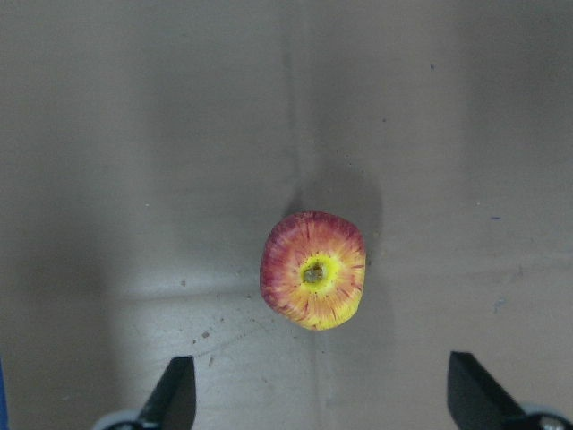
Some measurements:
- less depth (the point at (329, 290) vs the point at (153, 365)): point at (329, 290)
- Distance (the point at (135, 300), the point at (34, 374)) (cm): 8.5
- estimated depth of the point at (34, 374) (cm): 27.1
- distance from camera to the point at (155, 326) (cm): 26.8
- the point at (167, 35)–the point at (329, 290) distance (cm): 18.6
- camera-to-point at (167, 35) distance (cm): 25.8
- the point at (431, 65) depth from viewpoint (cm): 25.9
